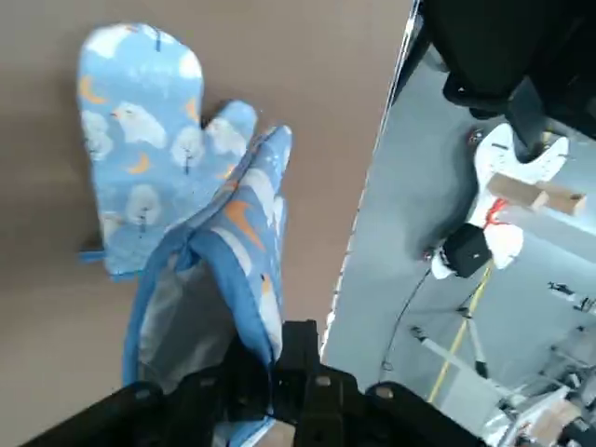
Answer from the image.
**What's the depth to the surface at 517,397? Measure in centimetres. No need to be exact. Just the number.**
194

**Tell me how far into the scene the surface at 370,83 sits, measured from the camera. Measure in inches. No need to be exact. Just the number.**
19

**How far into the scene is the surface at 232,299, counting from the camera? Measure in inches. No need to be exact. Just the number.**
4

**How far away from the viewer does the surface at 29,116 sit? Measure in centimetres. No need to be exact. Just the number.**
32

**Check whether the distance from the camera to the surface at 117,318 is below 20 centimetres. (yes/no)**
no

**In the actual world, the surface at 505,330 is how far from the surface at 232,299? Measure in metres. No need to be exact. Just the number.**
3.69

